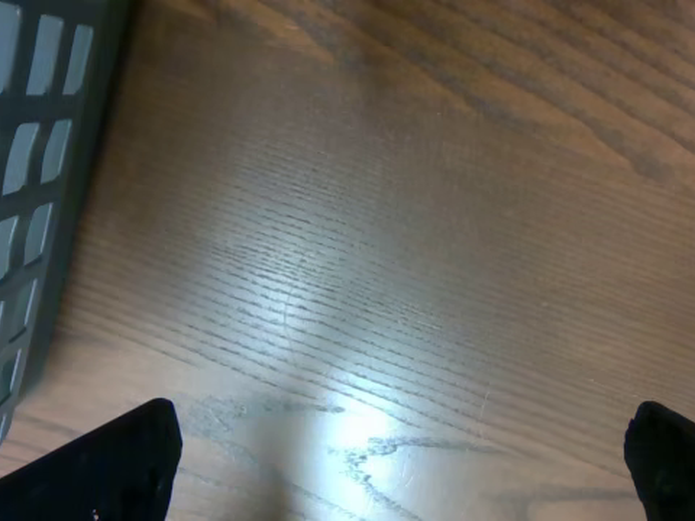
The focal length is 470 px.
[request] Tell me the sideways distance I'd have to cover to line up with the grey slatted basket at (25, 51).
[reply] left by 11.5 centimeters
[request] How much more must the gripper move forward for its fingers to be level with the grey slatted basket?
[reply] 8.6 centimeters
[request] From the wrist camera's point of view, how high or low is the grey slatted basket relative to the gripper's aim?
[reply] up by 6.7 centimeters
